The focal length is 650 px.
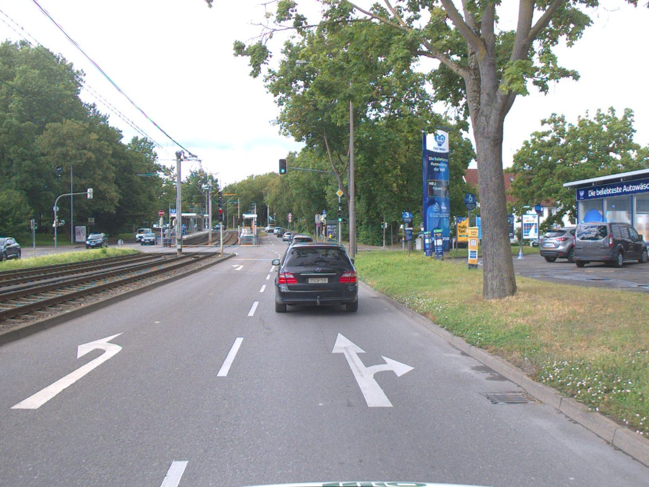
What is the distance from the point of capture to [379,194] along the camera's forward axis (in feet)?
153

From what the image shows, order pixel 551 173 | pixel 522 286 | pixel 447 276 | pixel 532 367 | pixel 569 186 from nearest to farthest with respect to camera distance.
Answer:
1. pixel 532 367
2. pixel 522 286
3. pixel 447 276
4. pixel 569 186
5. pixel 551 173

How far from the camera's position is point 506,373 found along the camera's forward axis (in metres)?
7.59

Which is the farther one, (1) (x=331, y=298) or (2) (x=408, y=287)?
(2) (x=408, y=287)

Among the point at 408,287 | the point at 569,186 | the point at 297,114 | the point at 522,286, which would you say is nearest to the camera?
the point at 522,286

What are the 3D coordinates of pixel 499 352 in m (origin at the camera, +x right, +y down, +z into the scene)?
(2.23, 1.33, 8.28)

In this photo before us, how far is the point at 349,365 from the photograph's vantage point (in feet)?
26.9

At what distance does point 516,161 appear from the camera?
50.9 meters

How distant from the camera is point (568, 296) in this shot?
11.9m

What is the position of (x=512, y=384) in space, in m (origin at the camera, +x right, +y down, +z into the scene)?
(2.05, 1.47, 7.12)

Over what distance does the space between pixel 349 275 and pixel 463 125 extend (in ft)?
22.5

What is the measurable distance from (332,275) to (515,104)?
494 centimetres

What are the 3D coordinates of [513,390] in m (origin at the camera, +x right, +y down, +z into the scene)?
(2.00, 1.48, 6.90)

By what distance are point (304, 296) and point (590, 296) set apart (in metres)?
5.27

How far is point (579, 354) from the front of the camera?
23.9ft

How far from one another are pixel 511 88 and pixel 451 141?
33309 mm

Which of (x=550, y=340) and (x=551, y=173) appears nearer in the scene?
(x=550, y=340)

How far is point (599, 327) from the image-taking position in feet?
28.5

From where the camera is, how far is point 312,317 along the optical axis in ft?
43.7

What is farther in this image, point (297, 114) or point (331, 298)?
point (297, 114)

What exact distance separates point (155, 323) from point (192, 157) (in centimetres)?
4009

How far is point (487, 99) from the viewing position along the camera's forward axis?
1277 centimetres

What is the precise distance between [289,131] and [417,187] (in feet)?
31.7
